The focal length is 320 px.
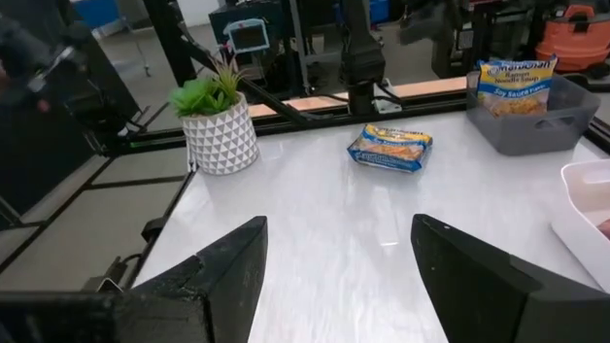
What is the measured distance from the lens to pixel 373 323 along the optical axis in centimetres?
33.4

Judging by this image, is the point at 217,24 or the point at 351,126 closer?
the point at 351,126

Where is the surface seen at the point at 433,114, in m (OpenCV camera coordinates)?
(0.274, -0.122, 0.664)

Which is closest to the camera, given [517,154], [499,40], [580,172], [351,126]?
[580,172]

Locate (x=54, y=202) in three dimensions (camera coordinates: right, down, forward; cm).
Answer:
(-179.8, 22.4, 224.4)

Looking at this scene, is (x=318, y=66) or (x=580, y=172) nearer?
(x=580, y=172)

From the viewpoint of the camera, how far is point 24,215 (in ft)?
7.019

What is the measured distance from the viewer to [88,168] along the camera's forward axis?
8.452 ft

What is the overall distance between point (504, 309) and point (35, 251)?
2.463 m

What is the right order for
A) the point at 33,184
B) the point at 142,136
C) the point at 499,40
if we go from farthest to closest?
the point at 499,40 > the point at 33,184 > the point at 142,136

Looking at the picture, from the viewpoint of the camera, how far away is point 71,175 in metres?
2.502

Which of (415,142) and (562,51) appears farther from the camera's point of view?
(562,51)

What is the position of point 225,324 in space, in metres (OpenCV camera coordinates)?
(-0.017, 0.033, 0.068)

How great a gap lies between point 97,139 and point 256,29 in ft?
6.414

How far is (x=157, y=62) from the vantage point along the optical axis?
460.0cm

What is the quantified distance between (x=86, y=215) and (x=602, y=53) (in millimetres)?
3804

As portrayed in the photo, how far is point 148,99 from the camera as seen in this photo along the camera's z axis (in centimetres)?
351.7

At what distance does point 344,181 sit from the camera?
0.535m

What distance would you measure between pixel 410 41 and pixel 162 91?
12.371ft

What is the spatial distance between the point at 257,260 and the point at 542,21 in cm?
323.1

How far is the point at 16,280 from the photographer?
167.8 cm

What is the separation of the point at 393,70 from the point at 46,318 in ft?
10.968

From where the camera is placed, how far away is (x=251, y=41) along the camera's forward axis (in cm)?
245.3
